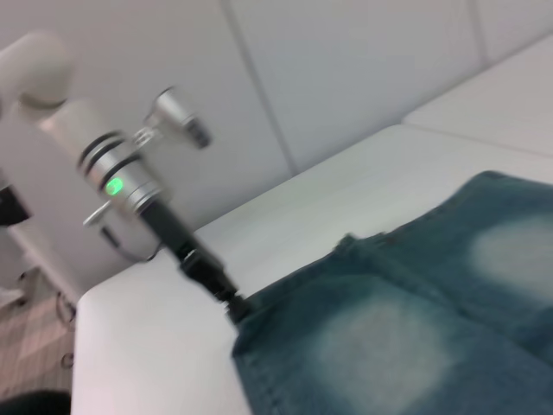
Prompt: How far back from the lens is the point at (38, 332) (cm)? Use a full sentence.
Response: The z-distance from the camera to the point at (38, 332) is 283.9 centimeters.

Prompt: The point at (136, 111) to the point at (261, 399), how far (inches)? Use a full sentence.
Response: Measured point to point, the point at (136, 111) and the point at (261, 399) are 18.8 inches apart.

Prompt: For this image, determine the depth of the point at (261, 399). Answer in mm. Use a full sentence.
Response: From the lens, the point at (261, 399) is about 449 millimeters away.

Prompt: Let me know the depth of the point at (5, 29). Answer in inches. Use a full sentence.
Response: The distance from the camera to the point at (5, 29) is 26.5 inches.

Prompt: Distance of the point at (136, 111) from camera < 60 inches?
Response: Yep.

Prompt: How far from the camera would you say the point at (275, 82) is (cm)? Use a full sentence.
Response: The z-distance from the camera to the point at (275, 82) is 81.5 centimeters.

